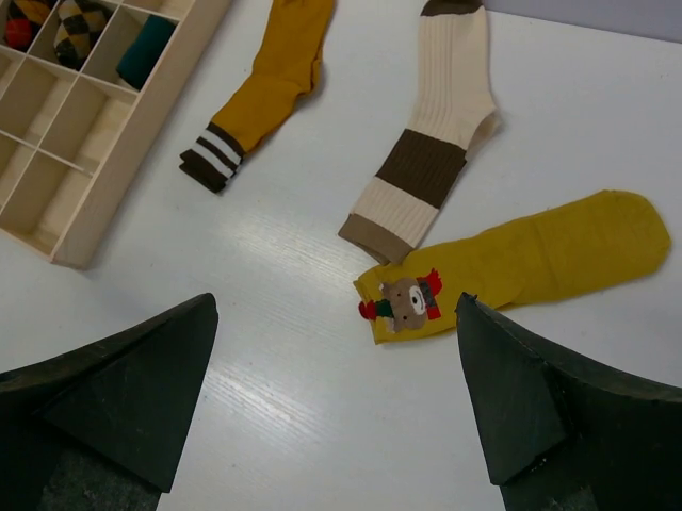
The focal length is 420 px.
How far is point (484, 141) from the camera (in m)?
0.428
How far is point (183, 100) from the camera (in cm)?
54.3
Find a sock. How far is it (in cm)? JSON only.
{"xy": [604, 240], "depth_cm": 37.2}
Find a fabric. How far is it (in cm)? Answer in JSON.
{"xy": [83, 18], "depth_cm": 54.6}
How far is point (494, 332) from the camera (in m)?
0.109
